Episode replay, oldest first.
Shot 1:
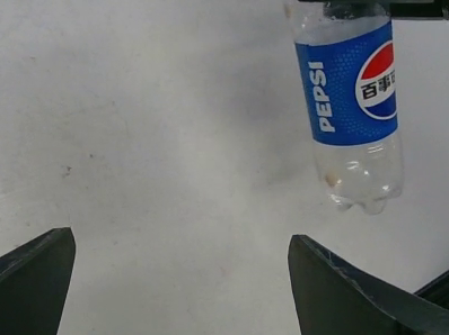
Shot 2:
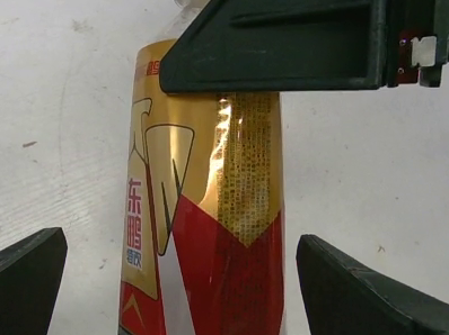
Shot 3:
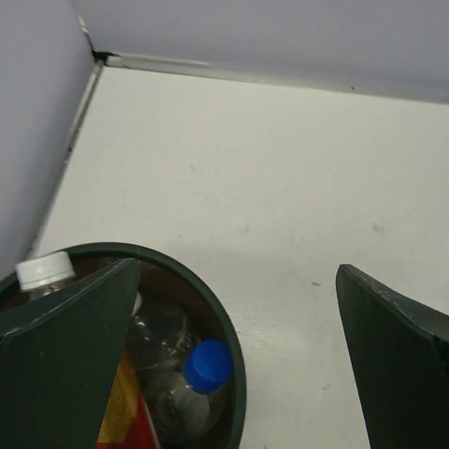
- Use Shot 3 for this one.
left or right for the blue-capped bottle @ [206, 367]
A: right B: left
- B
